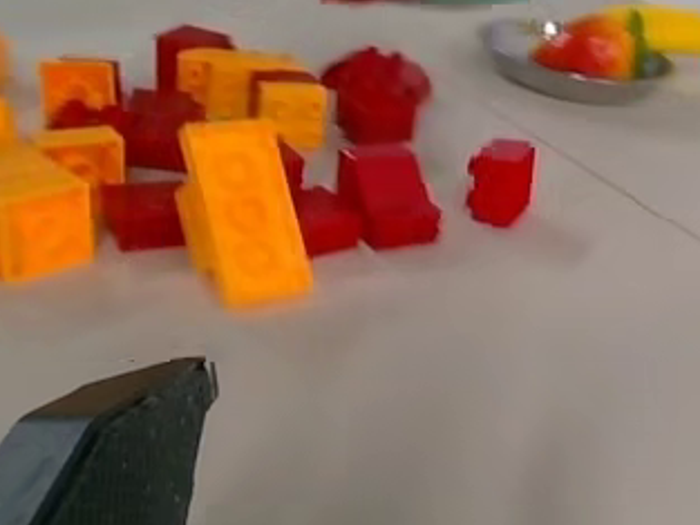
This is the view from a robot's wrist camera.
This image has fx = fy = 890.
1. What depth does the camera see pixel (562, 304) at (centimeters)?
approx. 34.7 centimetres
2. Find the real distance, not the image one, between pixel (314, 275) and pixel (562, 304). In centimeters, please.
approx. 9.8 centimetres
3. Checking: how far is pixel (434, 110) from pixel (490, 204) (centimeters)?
approx. 14.7 centimetres
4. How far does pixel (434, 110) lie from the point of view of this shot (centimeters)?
approx. 53.4 centimetres
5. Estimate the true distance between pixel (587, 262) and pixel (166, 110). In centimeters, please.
approx. 20.6 centimetres
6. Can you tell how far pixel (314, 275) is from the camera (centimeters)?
approx. 34.8 centimetres
